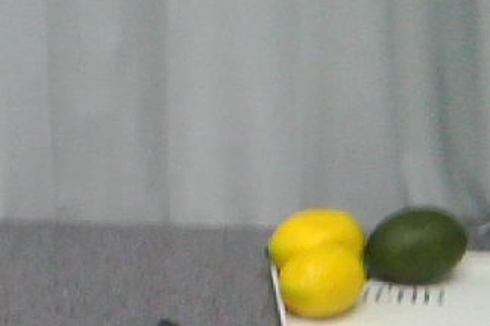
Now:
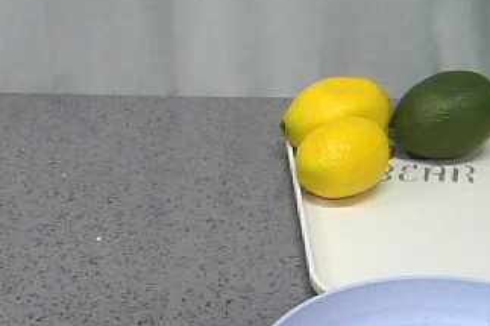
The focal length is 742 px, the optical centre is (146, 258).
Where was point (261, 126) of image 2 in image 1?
[247, 251]
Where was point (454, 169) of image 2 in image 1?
[424, 292]
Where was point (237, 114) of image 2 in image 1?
[225, 241]
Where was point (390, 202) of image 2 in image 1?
[366, 320]
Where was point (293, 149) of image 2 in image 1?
[277, 271]
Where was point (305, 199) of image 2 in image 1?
[288, 317]
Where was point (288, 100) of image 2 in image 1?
[272, 229]
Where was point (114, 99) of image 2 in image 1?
[112, 226]
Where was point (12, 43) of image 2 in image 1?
[21, 175]
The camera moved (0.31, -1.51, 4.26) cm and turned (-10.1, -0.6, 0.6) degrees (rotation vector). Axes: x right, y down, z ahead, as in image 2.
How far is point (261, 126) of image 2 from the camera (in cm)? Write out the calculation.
In image 1: (247, 251)
Lens distortion: small
With the camera's turn undone = (247, 251) rotated by (10.1, 0.6, -0.6) degrees = (256, 117)
Parallax in y = 117 - 126 = -9 px, too small to triangulate
Depth ≈ 67.6 cm
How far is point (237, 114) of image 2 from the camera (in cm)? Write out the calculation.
In image 1: (225, 241)
Lens distortion: small
With the camera's turn undone = (225, 241) rotated by (10.1, 0.6, -0.6) degrees = (234, 107)
Parallax in y = 107 - 114 = -7 px, too small to triangulate
Depth ≈ 70.1 cm
